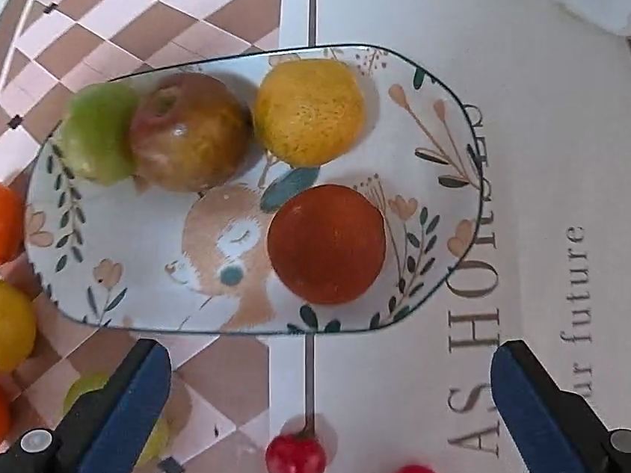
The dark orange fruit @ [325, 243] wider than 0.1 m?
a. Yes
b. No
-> b
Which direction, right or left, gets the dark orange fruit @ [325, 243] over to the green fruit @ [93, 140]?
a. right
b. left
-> b
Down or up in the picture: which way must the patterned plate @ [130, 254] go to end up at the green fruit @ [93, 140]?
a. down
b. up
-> b
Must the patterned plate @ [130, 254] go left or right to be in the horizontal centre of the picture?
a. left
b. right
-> b
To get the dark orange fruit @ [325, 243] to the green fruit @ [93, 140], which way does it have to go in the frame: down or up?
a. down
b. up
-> b
